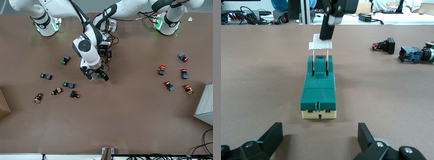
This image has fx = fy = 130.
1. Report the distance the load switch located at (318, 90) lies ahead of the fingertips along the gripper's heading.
0.9 cm
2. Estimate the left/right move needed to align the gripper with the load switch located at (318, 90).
left: 0.3 cm
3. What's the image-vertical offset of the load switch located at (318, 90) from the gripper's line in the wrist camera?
up: 5.0 cm
